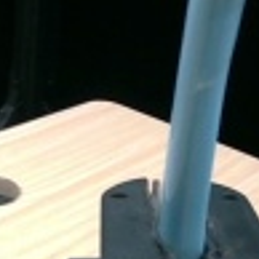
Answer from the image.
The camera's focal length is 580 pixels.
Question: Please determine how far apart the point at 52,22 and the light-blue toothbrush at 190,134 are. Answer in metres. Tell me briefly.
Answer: Roughly 1.488 meters.

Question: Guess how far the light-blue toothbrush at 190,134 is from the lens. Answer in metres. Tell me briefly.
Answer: Approximately 0.080 meters.

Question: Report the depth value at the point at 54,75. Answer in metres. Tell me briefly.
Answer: 1.595 meters from the camera.

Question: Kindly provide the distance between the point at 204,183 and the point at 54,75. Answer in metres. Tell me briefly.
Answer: Roughly 1.534 meters in a straight line.

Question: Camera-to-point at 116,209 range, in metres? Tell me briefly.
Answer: About 0.097 meters from the camera.

